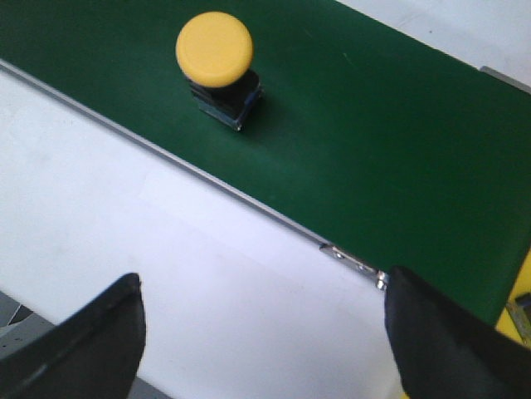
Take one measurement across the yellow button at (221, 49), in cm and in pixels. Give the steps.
Physical size ≈ 3.7 cm
Endpoints: (176, 49), (252, 49)
Apparent size = 252 − 176 = 76 px
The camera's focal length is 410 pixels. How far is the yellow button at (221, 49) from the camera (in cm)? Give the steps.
Distance = focal length × physical size / apparent size = 410 × 3.7 / 76 = 20.0 cm
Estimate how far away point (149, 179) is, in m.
0.339
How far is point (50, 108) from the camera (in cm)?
35.2
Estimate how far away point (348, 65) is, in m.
0.276
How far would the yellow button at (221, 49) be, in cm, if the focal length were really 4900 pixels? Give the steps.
Distance = focal length × physical size / apparent size = 4900 × 3.7 / 76 = 238.6 cm
